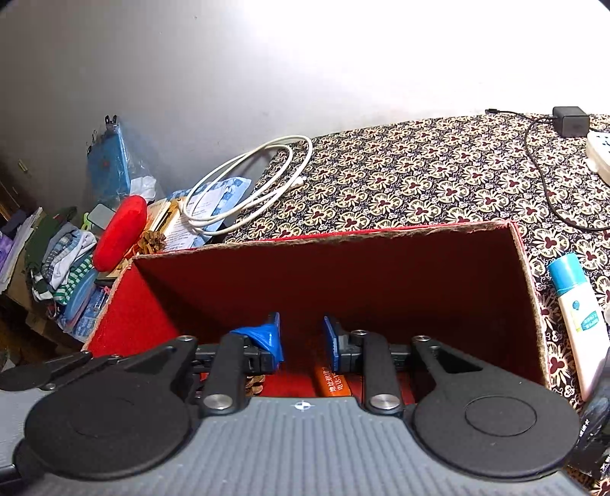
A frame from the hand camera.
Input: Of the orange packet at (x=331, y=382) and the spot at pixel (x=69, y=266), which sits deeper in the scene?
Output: the spot at pixel (x=69, y=266)
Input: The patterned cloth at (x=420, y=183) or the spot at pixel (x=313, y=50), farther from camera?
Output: the spot at pixel (x=313, y=50)
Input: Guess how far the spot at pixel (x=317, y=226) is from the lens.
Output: around 36.7 centimeters
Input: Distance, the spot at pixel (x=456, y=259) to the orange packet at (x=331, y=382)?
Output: around 13.7 centimeters
